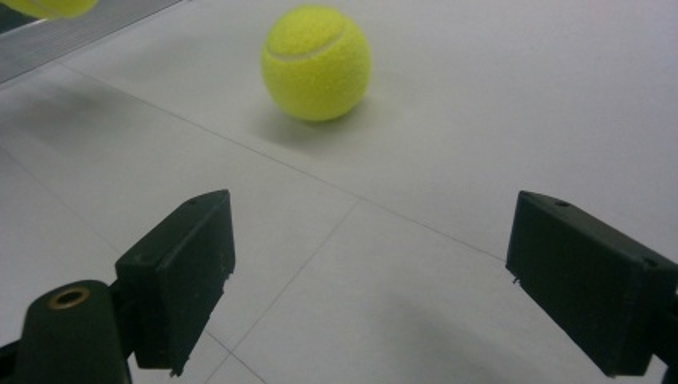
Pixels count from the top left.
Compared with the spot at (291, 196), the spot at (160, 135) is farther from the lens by 6 centimetres.
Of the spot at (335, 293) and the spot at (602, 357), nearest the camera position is the spot at (602, 357).
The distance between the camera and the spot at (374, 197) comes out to 18 centimetres.
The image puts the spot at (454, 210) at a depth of 17 centimetres.
